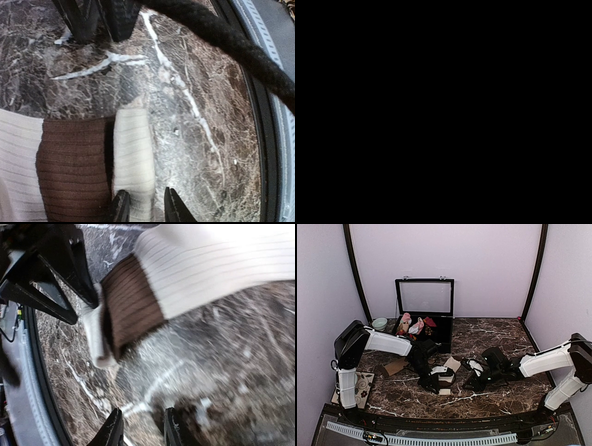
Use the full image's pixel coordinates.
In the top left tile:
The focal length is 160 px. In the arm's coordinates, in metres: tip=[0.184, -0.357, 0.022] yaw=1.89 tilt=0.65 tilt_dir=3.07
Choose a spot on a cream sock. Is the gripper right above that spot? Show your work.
Cream sock: at (133, 153)
Where the gripper would land: (147, 195)
Gap right in the picture ≈ -0.009 m
Gap up in the picture ≈ 0.029 m
Picture right, in the arm's axes = (cos(yaw), sin(yaw)) = (cos(1.89), sin(1.89)) = (-0.314, 0.949)
Picture up, in the arm's axes = (-sin(yaw), cos(yaw)) = (-0.949, -0.314)
Move = gap right × picture right + gap up × picture up = -0.009 × (-0.314, 0.949) + 0.029 × (-0.949, -0.314) = (-0.025, -0.018) m
Target = tip + move = (0.184, -0.357) + (-0.025, -0.018) = (0.159, -0.375) m
Distance to move = √((-0.025)² + (-0.018)²) = 0.031 m
Lined up (within 0.02 m)? 0.031 ≥ 0.02, so no
